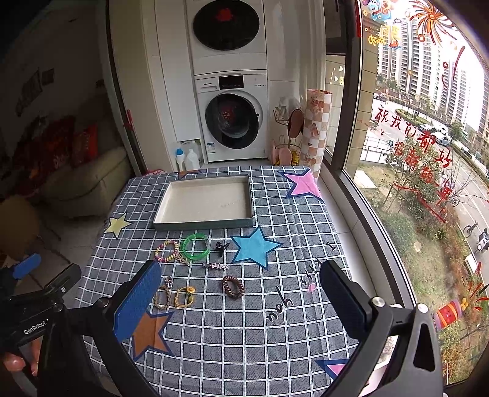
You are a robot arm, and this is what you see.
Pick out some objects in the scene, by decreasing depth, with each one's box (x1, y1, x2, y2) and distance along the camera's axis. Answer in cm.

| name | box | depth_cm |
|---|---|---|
| white plastic bottle | [184, 148, 200, 171] | 160.9 |
| white plastic bottle | [176, 148, 186, 172] | 160.2 |
| white washing machine | [195, 71, 268, 162] | 135.4 |
| beige sofa | [40, 94, 132, 218] | 106.4 |
| checkered rolled mat | [299, 89, 332, 180] | 100.9 |
| shallow rectangular tray | [153, 175, 253, 231] | 60.2 |
| colorful beaded bracelet | [155, 240, 186, 263] | 47.0 |
| yellow bracelet | [174, 286, 196, 308] | 39.0 |
| brown coiled hair tie | [222, 276, 244, 299] | 38.6 |

